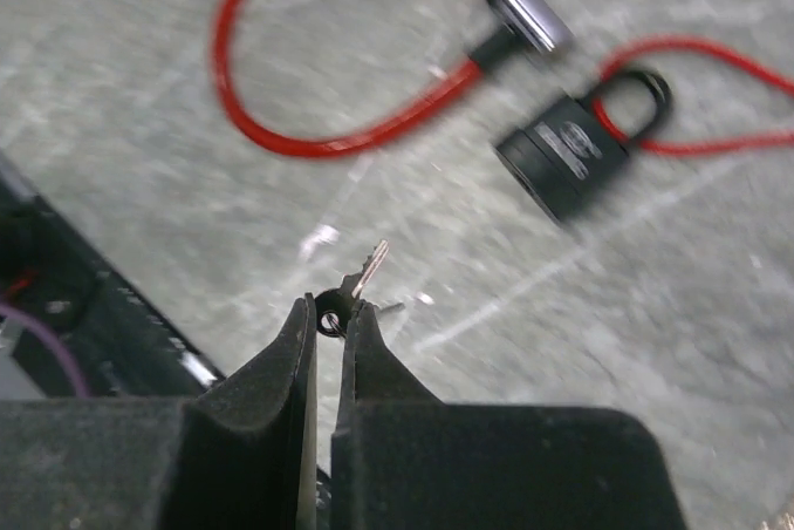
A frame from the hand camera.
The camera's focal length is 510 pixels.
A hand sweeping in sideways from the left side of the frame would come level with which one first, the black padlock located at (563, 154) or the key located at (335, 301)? the key
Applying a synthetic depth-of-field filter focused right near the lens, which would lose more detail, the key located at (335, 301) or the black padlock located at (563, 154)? the black padlock
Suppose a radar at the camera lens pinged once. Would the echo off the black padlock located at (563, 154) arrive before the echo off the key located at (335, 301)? no
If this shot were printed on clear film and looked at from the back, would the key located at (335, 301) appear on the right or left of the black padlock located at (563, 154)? right
